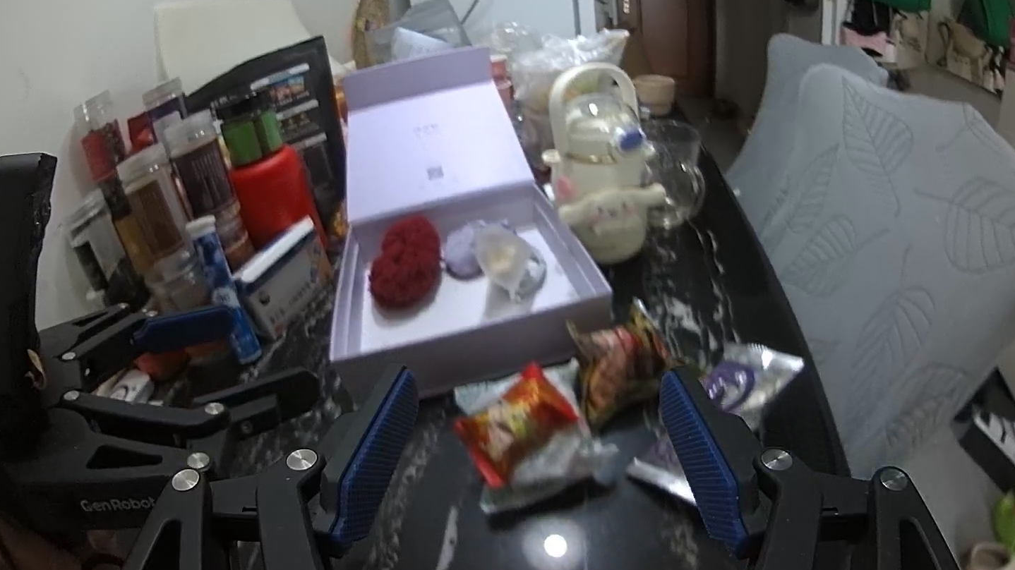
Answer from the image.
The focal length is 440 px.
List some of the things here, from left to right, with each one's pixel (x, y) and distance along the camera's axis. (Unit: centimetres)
1. dark red scrunchie: [406, 268]; 39.7 cm
2. lavender gift box: [433, 136]; 53.9 cm
3. red snack packet: [498, 437]; 22.7 cm
4. white electric kettle: [597, 163]; 38.4 cm
5. brown snack packet: [621, 367]; 28.2 cm
6. glass cup: [673, 164]; 44.4 cm
7. silver purple snack packet: [749, 377]; 25.0 cm
8. gray chair: [757, 173]; 86.6 cm

